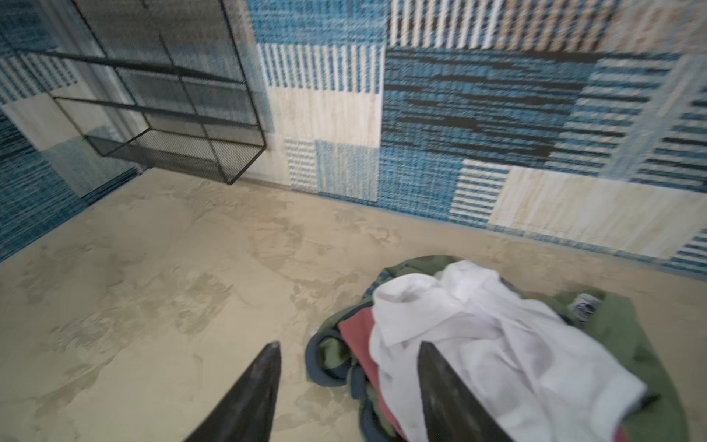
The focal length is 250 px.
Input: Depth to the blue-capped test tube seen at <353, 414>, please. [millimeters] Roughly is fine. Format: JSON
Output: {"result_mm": null}
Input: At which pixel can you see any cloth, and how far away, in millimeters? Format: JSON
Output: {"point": [626, 336], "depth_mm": 257}
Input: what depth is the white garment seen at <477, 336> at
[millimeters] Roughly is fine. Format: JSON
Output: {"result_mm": 199}
